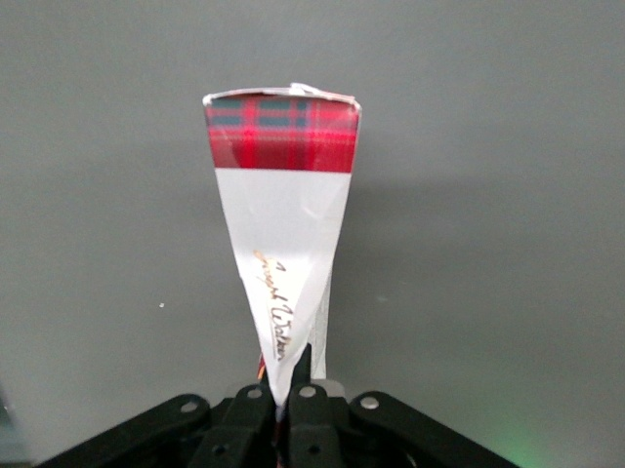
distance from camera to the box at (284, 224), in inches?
4.7in
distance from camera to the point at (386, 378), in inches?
15.6in
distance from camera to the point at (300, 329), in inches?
4.8in
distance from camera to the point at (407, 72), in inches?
11.2in
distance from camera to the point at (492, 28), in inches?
10.7in
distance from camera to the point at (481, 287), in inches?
13.9in
